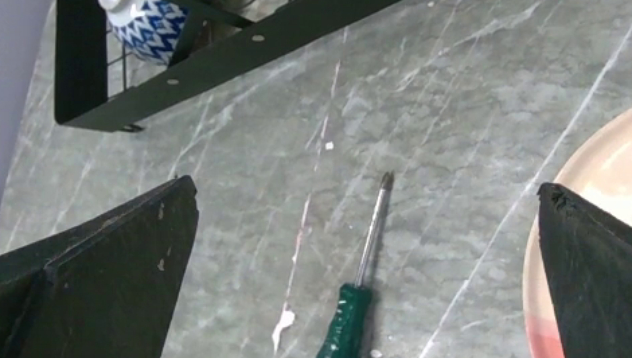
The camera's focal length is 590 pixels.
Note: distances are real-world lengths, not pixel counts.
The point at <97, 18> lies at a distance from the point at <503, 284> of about 476 mm.
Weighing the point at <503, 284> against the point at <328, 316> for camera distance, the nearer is the point at <503, 284>.
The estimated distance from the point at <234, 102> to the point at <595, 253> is 418 mm.
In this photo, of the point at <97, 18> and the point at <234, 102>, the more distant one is the point at <97, 18>.
